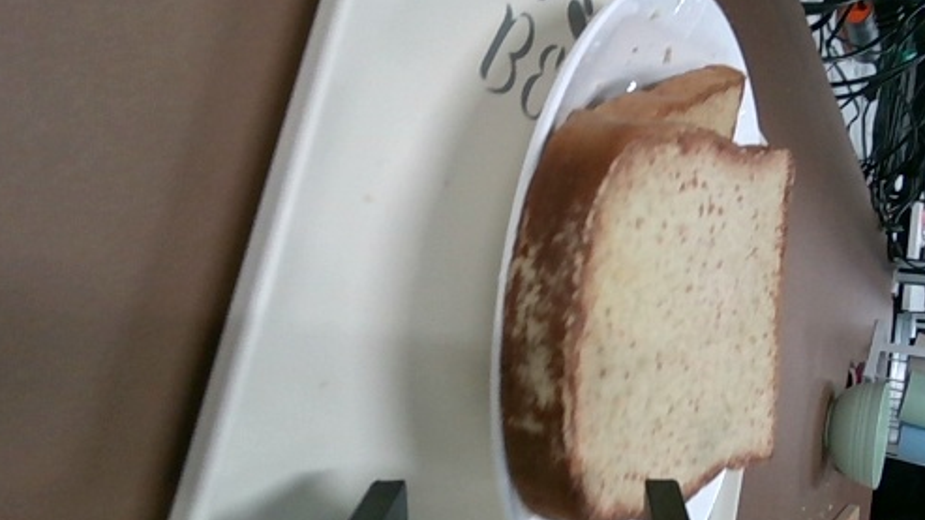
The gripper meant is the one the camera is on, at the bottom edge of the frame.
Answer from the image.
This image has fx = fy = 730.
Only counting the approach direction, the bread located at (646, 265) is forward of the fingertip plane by 0.024 meters.
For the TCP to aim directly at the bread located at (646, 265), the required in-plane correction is 0.029 meters to the right and 0.054 meters up.
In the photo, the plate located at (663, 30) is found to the right of the gripper.
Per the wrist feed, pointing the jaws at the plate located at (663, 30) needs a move up.
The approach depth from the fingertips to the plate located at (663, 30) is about 0.099 meters.
